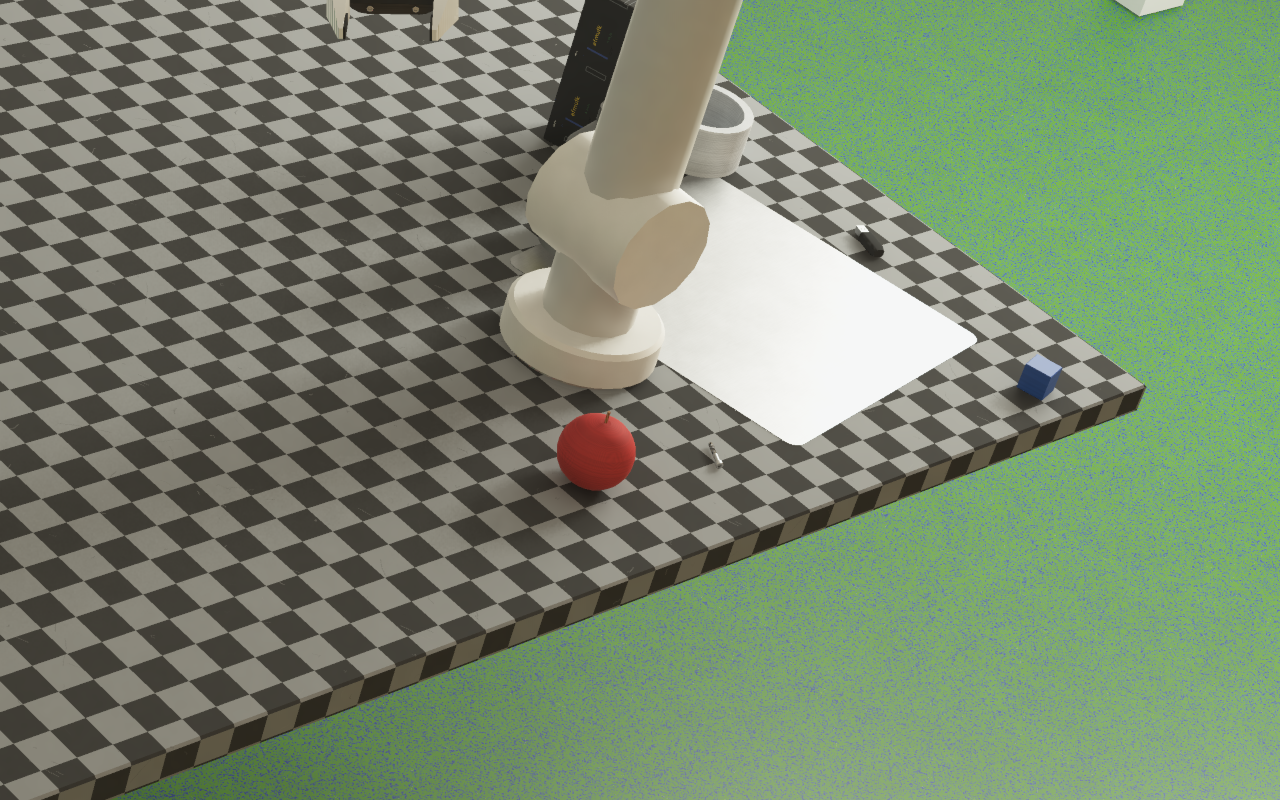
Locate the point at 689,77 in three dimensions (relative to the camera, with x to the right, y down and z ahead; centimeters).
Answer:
(3.8, -25.0, 285.2)

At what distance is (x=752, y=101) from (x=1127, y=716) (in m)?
0.89

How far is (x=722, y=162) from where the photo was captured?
10.895ft

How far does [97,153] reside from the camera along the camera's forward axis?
10.068ft

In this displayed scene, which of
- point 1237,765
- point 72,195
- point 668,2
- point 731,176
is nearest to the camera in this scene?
point 668,2

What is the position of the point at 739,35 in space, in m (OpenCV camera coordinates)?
(0.137, -0.501, 5.051)

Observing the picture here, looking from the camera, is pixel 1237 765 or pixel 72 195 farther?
pixel 1237 765

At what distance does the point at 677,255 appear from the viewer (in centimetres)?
294.8

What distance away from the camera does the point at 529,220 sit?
2972 millimetres

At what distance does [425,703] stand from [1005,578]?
0.79m

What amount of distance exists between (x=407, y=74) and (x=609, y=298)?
46.7 cm

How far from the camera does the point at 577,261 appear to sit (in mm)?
2943

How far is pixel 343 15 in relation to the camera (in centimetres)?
264.5

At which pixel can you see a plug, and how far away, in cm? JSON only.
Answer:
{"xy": [869, 241], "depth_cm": 329.1}

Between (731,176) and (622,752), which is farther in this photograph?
(622,752)

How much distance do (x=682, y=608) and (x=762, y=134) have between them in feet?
2.19

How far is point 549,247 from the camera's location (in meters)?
3.14

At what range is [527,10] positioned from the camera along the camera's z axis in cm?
350.0
